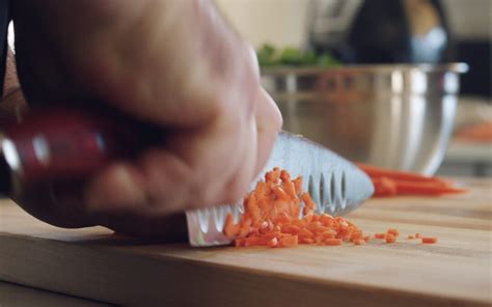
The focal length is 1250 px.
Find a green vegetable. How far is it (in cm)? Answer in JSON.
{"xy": [293, 57], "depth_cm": 133.0}
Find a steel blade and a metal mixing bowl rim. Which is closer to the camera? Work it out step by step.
Steel blade: at (317, 179), depth ≈ 94.6 cm
Metal mixing bowl rim: at (367, 68), depth ≈ 125.8 cm
Depths: 94.6 < 125.8
Answer: steel blade
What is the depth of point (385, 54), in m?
1.378
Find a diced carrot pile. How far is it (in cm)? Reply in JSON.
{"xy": [292, 218], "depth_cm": 88.9}
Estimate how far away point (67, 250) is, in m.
0.875
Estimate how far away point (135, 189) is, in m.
0.742
